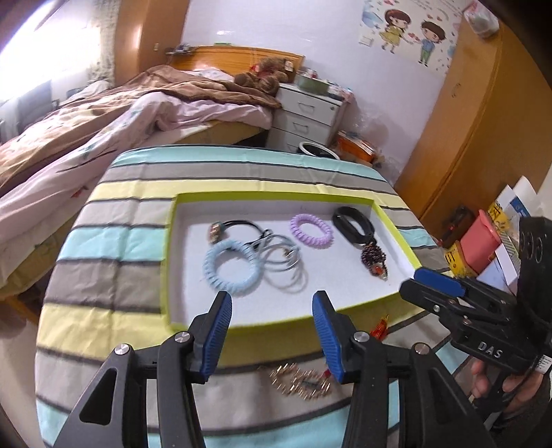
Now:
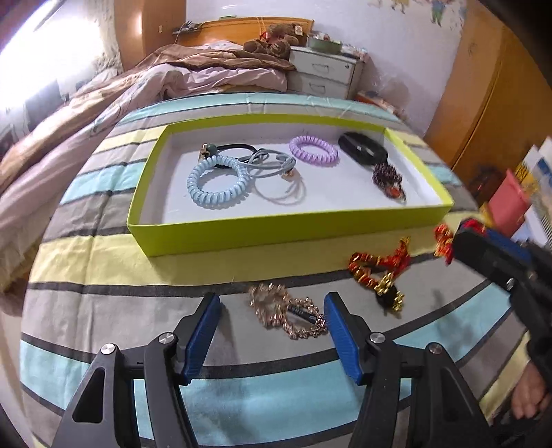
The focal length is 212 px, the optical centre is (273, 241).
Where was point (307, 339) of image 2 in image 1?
[317, 399]
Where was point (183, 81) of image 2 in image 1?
[174, 113]
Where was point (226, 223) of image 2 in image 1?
[257, 326]
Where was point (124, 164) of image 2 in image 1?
[129, 227]
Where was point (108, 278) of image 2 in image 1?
hidden
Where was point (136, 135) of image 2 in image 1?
[136, 188]
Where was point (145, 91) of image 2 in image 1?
[138, 122]
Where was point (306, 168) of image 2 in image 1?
[306, 251]
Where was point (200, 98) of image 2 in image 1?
[199, 148]
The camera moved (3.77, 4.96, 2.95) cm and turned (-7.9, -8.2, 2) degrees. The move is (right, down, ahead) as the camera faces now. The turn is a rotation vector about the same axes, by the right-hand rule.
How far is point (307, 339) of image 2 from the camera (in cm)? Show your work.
In image 1: (317, 399)
Lens distortion: too large to triangulate
Depth by eye ≈ 11.5 cm
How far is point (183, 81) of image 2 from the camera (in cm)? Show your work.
In image 1: (174, 113)
Lens distortion: too large to triangulate
Depth by eye ≈ 59.1 cm
